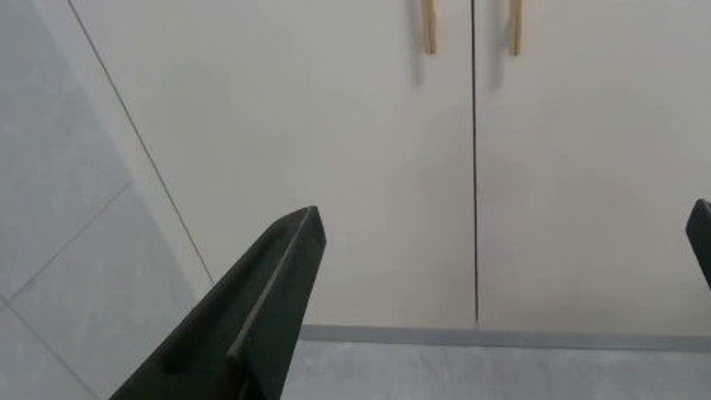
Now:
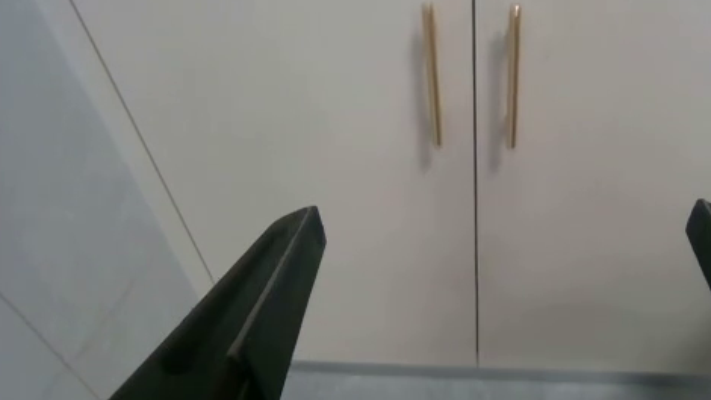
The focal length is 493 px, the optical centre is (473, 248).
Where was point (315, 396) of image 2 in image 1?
[302, 364]
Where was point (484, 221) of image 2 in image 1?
[484, 154]
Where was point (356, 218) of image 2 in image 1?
[342, 152]
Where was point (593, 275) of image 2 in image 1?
[605, 218]
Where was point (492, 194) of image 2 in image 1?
[493, 121]
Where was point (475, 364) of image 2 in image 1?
[475, 327]
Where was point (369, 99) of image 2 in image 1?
[354, 2]
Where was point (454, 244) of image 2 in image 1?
[451, 182]
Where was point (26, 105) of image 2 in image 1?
out of view
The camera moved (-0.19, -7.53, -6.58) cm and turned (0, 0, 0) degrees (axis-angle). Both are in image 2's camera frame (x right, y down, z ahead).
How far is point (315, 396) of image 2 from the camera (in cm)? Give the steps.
Same point in image 1: (302, 364)
Lens distortion: small
With the camera's turn undone = (302, 364) rotated by (0, 0, 0) degrees = (302, 364)
Shift in y = 364 − 396 = -32 px
Pixels from centre = 364 − 248 = 116 px
Depth = (focal length × move down − pixels from centre × move ahead) / shift = (493 × (-7.53) − 116 × (-6.58)) / (-32) = (-3712.29 − (-763.28)) / (-32) = -2949.01 / (-32) = 92.2 cm
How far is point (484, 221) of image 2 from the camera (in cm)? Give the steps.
Same point in image 1: (484, 154)
Lens distortion: small
With the camera's turn undone = (484, 154) rotated by (0, 0, 0) degrees = (484, 154)
Shift in y = 154 − 221 = -67 px
Pixels from centre = 154 − 248 = -94 px
Depth = (focal length × move down − pixels from centre × move ahead) / shift = (493 × (-7.53) − (-94) × (-6.58)) / (-67) = (-3712.29 − 618.52) / (-67) = -4330.81 / (-67) = 64.6 cm
